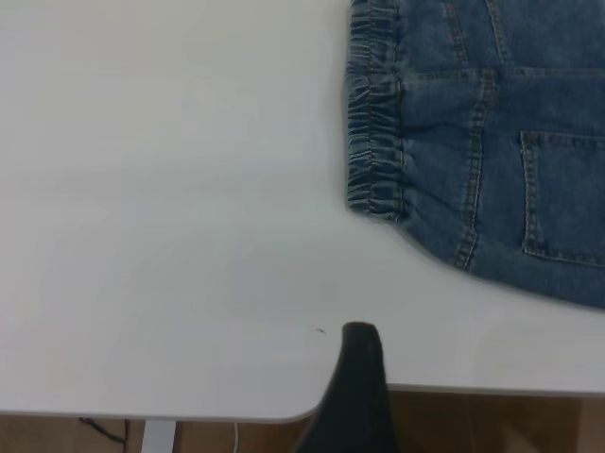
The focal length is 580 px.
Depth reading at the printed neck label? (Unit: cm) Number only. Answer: Not in this picture.
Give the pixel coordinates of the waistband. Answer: (373, 142)
